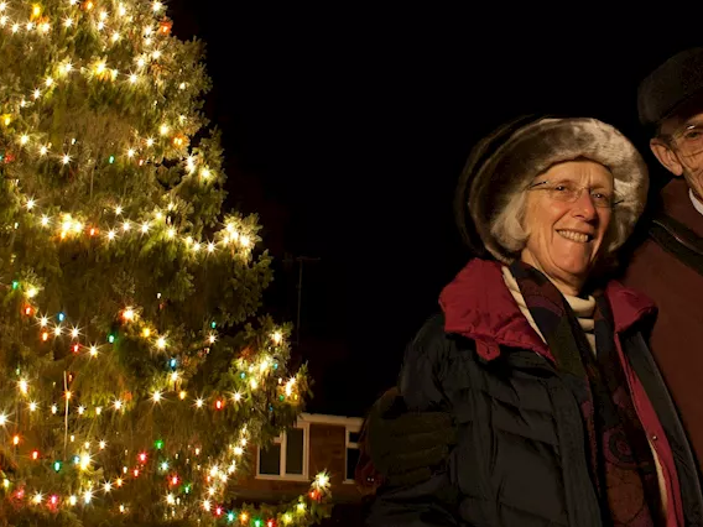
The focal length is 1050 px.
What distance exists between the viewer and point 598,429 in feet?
7.72

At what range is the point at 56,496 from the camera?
1064 centimetres

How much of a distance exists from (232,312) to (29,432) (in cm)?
255

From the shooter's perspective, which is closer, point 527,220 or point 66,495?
point 527,220

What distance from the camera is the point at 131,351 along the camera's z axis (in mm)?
11194

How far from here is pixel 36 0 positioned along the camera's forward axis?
1208 centimetres

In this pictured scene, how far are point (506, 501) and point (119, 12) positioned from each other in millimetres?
11147

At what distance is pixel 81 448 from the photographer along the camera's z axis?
11.0 metres

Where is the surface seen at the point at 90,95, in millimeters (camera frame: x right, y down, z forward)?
(-2915, -1877, 11725)

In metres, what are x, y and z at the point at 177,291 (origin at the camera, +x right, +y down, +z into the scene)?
(-1.90, 0.30, 11.51)

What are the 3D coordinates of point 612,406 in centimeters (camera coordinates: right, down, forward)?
(59, 32, 241)

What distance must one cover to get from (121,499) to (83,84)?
4.59 metres

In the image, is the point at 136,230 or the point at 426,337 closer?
the point at 426,337

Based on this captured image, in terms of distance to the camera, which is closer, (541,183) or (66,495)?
(541,183)

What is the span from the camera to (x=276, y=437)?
493 inches

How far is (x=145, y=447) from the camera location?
11436 mm

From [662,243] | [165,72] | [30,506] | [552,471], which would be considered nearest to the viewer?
[552,471]

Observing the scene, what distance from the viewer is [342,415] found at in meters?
26.9

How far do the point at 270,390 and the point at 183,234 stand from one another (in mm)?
2048

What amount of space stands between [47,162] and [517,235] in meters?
9.76

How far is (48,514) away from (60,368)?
1503mm

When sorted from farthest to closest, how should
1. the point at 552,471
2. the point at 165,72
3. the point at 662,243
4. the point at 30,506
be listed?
the point at 165,72, the point at 30,506, the point at 662,243, the point at 552,471

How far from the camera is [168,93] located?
1255cm
